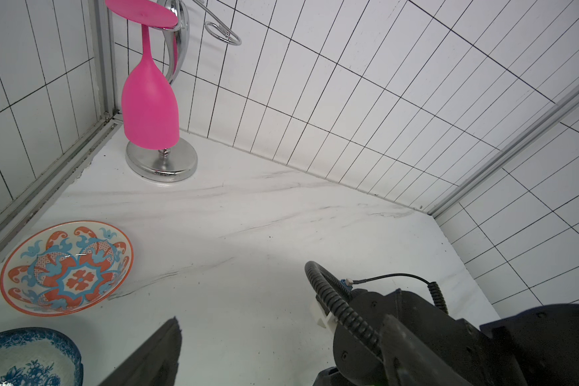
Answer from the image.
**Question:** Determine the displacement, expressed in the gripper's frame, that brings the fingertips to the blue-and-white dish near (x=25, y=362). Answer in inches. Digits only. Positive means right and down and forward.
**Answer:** [-10.1, 6.2, 2.9]

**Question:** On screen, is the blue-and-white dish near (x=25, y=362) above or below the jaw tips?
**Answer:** below

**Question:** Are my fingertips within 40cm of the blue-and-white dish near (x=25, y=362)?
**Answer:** yes

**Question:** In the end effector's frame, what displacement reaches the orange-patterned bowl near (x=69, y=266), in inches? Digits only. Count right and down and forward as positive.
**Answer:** [-11.0, 5.0, 6.8]

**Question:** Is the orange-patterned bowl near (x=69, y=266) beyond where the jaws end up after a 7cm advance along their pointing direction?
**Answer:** yes

